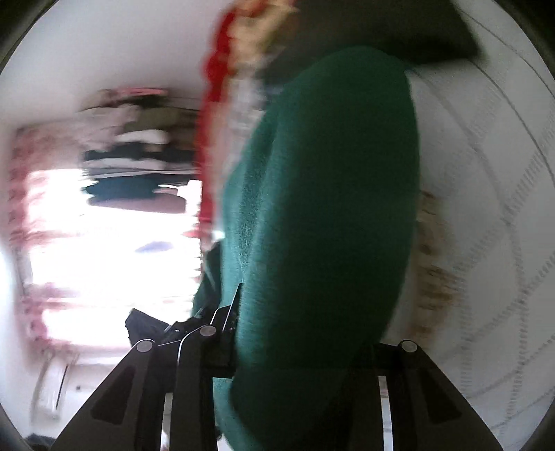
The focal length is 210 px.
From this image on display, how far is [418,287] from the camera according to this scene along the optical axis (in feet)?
0.44

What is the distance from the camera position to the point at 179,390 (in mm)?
47

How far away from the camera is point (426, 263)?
0.422 feet

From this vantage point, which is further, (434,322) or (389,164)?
(434,322)

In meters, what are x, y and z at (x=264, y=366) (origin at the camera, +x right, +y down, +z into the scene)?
(-0.006, 0.051, 0.071)

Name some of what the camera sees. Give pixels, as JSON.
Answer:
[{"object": "clothes rack", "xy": [139, 156]}]

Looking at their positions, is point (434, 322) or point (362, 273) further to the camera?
point (434, 322)

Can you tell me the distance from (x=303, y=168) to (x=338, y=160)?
0.01 metres

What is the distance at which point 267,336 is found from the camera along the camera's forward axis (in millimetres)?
74

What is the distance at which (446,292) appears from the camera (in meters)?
0.11

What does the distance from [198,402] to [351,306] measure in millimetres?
62

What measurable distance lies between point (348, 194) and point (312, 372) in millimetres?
67

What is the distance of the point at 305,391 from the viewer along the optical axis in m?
0.07

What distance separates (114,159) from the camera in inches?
47.16

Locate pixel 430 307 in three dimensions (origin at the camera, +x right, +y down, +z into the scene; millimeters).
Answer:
(113, 54, 123)

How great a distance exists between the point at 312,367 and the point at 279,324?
2.2 centimetres

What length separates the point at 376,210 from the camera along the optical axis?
7.0cm

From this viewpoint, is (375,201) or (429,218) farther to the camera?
(429,218)
